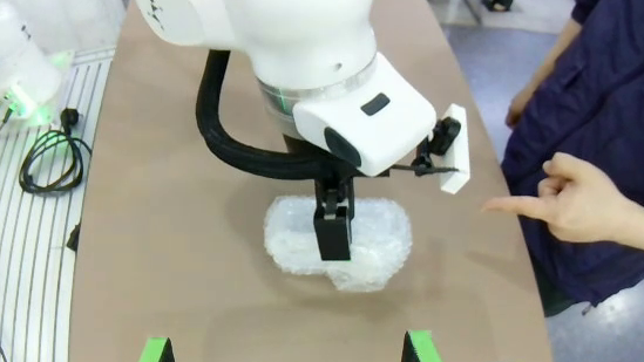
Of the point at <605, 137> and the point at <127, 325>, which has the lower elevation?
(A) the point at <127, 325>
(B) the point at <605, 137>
A
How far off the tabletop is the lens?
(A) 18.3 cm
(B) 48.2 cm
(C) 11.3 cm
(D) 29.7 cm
B
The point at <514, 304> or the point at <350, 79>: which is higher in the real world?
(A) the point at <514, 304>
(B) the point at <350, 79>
B
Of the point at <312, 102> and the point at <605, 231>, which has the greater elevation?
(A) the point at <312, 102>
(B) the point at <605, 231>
A
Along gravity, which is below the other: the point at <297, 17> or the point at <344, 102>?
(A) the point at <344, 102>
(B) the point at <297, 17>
A
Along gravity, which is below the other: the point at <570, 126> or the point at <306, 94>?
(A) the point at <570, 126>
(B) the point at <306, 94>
A
